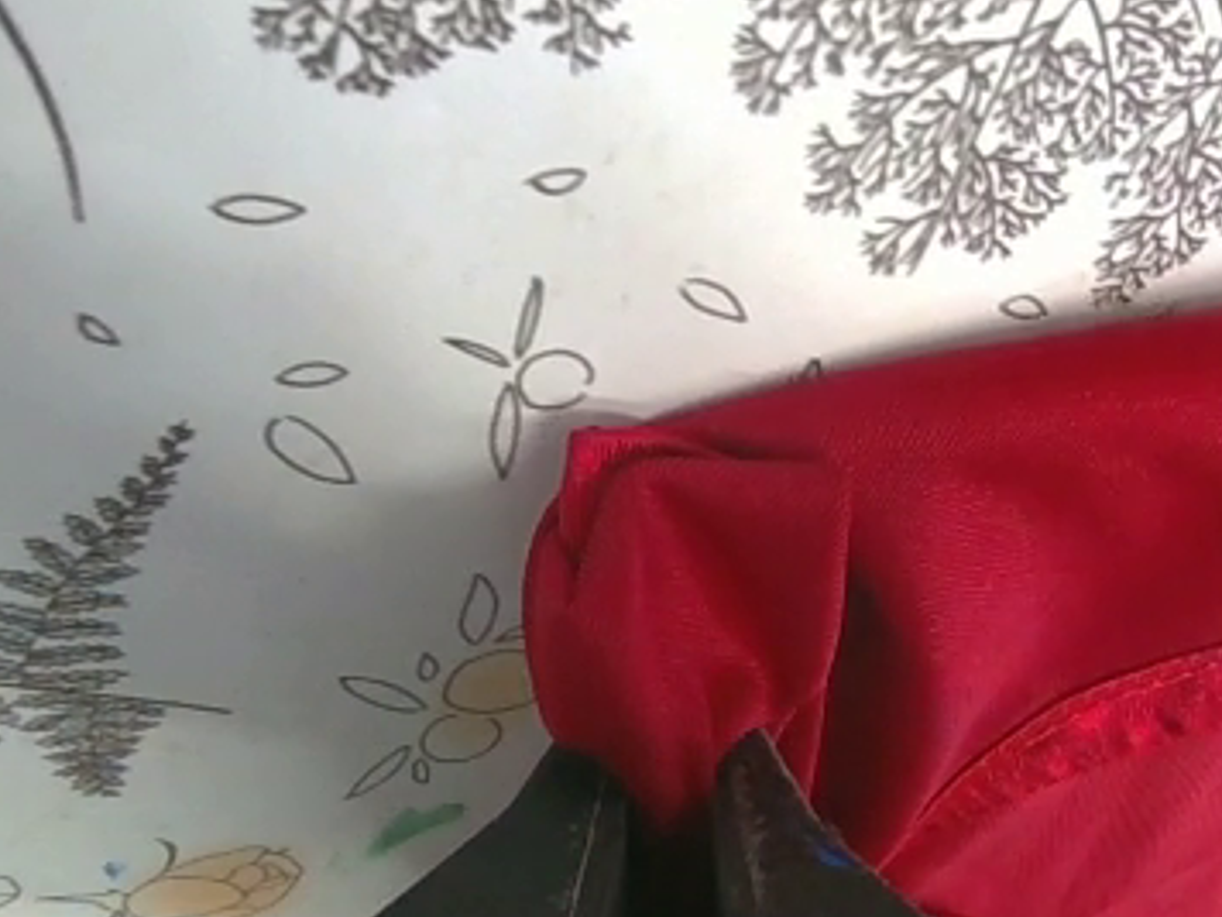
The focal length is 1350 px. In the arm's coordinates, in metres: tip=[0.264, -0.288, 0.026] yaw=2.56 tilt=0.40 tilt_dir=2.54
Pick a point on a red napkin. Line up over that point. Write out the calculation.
Red napkin: pixel (1127, 630)
Where the gripper would land: (645, 684)
Offset right in the picture ≈ 0.065 m
Offset up in the picture ≈ -0.013 m (measured parallel to the ground, though from here the point appears above the landing spot)
Picture right, in the arm's axes = (cos(yaw), sin(yaw)) = (cos(2.56), sin(2.56)) = (-0.836, 0.549)
Picture up, in the arm's axes = (-sin(yaw), cos(yaw)) = (-0.549, -0.836)
Move = offset right · picture right + offset up · picture up = 0.065 · (-0.836, 0.549) + (-0.013) · (-0.549, -0.836) = (-0.047, 0.047) m
Goal = tip + move = (0.264, -0.288) + (-0.047, 0.047) = (0.217, -0.241) m
Length of the move = √((-0.047)² + 0.047²) = 0.066 m
Already lined up (within 0.02 m)? 0.066 ≥ 0.02, so no
